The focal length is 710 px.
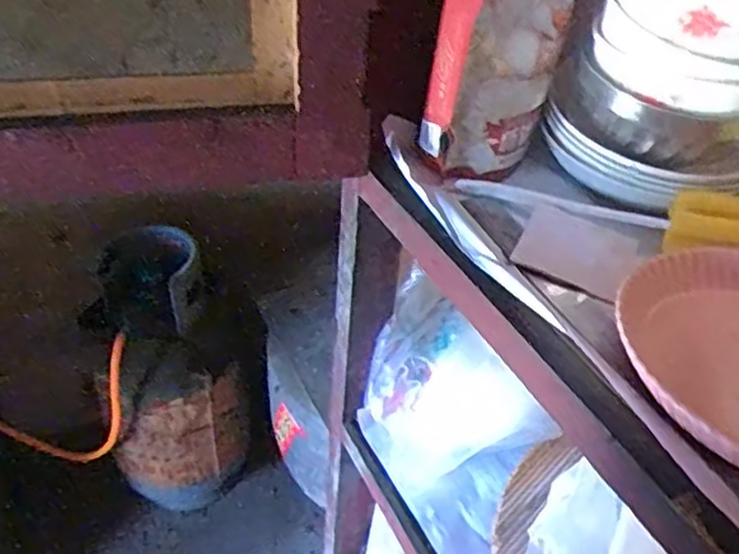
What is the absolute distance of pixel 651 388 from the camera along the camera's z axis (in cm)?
36.3

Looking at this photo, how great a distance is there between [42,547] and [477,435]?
150.5cm

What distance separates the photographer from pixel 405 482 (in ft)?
2.41

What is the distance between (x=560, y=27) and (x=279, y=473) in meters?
1.41

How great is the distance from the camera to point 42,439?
1.56m

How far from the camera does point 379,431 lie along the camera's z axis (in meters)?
0.78

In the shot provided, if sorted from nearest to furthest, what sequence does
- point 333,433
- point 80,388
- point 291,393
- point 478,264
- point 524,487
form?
point 478,264, point 524,487, point 333,433, point 291,393, point 80,388

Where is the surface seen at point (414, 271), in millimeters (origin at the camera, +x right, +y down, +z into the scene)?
(42, -5, 681)

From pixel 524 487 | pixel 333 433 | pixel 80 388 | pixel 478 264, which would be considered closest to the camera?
pixel 478 264

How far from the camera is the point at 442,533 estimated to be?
0.68 m

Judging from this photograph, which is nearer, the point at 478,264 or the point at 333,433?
the point at 478,264

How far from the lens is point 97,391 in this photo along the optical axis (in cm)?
150.4

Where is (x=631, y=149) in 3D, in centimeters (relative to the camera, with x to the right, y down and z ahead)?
(18.8, -9.2, 51.4)

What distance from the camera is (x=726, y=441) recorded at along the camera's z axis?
33.8cm

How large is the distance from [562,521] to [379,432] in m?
0.24

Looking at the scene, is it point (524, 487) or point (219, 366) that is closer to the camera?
point (524, 487)

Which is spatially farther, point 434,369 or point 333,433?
point 333,433

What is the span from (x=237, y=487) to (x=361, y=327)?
1162 millimetres

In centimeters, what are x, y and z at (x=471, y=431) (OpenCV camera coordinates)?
(10.3, 15.7, 72.4)

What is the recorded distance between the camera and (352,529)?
959 mm

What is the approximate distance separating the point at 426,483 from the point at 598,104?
1.349ft

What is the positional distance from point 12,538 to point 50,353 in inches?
24.84

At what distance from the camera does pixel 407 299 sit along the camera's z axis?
2.315 feet
